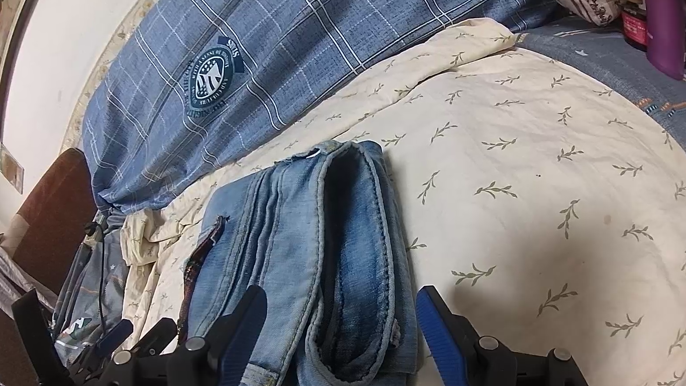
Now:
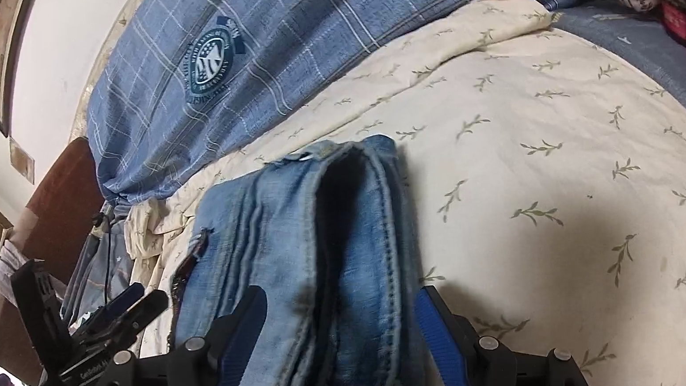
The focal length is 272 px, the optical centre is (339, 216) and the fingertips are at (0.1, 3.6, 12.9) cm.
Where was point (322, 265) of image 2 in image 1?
[327, 237]
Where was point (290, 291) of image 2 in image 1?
[302, 259]
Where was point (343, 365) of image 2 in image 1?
[348, 317]
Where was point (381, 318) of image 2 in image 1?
[378, 272]
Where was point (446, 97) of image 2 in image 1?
[422, 111]
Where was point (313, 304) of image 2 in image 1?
[320, 269]
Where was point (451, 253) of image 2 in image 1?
[428, 225]
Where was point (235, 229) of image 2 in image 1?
[251, 214]
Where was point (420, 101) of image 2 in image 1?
[400, 115]
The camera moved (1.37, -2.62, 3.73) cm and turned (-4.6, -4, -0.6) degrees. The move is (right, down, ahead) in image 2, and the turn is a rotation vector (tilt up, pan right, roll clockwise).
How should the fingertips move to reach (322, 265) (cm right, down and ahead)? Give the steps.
In image 1: (327, 237)
Lens distortion: small
Corrected for the turn = (327, 237) rotated by (4.6, 4, 0.6) degrees = (346, 215)
Parallax in y = 215 - 265 = -50 px
Pixels from centre = 215 - 216 = -1 px
Depth = (focal length · move down - pixels from centre · move ahead) / parallax = (272 · (-2.62) - (-1) · 3.73) / (-50) = (-712.64 - (-3.73)) / (-50) = -708.91 / (-50) = 14.2 cm
Right of the camera = (x - centre x) · depth / focal length = (322 - 339) · 14.2 / 272 = -0.9 cm
Down from the camera = (y - centre y) · depth / focal length = (265 - 216) · 14.2 / 272 = 2.6 cm
From the fingertips = (right, down, depth) - fingertips = (-0.9, 2.6, 14.2) - (0.1, 3.6, 12.9) = (-1.0, -1.0, 1.3) cm
Between the fingers? no
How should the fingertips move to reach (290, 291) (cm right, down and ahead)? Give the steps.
In image 1: (302, 259)
Lens distortion: small
Corrected for the turn = (302, 259) rotated by (4.6, 4, 0.6) degrees = (321, 236)
Parallax in y = 236 - 291 = -55 px
Pixels from centre = 236 - 216 = 20 px
Depth = (focal length · move down - pixels from centre · move ahead) / parallax = (272 · (-2.62) - 20 · 3.73) / (-55) = (-712.64 - 74.6) / (-55) = -787.24 / (-55) = 14.3 cm
Right of the camera ≈ -2.6 cm
Down from the camera ≈ 4.1 cm
From the fingertips = (right, down, depth) - fingertips = (-2.6, 4.1, 14.3) - (0.1, 3.6, 12.9) = (-2.7, 0.5, 1.4) cm
Between the fingers? maybe
